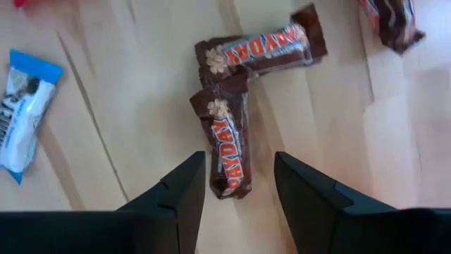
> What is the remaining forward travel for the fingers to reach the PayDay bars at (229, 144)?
0.049 m.
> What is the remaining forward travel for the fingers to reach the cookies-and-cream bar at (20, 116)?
0.056 m.
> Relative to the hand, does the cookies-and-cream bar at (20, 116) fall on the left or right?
Left.
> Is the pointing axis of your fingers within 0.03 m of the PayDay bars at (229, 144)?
Yep.
